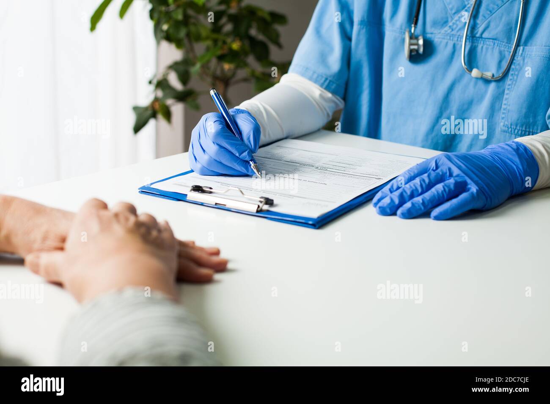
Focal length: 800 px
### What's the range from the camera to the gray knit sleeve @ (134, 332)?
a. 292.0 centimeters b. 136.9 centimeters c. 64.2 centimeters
c.

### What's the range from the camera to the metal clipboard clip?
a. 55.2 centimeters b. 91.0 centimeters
b.

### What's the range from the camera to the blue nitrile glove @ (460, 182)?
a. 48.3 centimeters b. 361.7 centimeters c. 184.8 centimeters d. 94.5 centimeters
d.

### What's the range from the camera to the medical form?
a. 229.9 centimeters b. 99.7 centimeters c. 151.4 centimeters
b.

